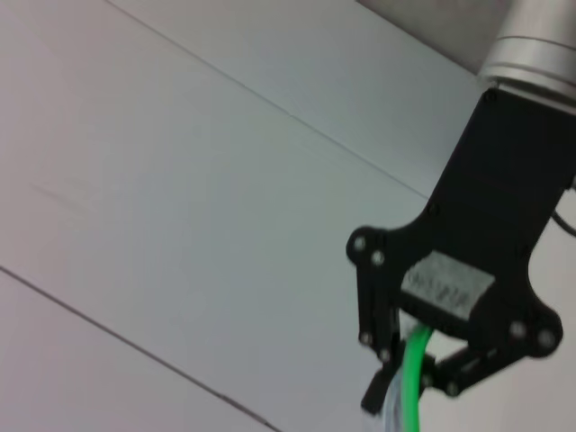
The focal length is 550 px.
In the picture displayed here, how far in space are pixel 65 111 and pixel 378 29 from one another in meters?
0.50

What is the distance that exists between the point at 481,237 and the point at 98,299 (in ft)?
1.13

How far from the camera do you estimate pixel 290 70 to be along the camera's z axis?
71.3 cm

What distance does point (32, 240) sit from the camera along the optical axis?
0.47 metres

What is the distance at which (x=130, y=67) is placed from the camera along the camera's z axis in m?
0.61

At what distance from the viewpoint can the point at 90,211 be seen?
19.84 inches

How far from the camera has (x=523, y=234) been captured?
215 mm

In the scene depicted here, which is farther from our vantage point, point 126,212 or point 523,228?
point 126,212

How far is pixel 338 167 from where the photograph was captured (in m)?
0.66

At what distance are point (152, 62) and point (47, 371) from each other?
361mm

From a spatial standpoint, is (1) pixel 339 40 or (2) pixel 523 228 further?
(1) pixel 339 40

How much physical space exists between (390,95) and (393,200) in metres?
0.18

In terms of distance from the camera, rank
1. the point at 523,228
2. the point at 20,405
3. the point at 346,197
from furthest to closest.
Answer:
the point at 346,197, the point at 20,405, the point at 523,228

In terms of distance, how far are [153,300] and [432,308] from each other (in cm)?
31.0

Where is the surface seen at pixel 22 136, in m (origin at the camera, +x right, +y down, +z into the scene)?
(-0.242, -0.077, 0.518)

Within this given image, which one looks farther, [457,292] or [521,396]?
[521,396]

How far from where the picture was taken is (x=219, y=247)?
535mm

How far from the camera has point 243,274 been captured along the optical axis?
0.53 metres

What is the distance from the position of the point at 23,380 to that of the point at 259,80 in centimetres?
42.8

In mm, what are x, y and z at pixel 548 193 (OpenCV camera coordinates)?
(102, -9, 212)

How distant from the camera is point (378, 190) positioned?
66.2 centimetres

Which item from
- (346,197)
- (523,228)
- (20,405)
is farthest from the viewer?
(346,197)

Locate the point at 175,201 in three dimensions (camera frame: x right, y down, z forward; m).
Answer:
(-0.106, -0.017, 0.544)
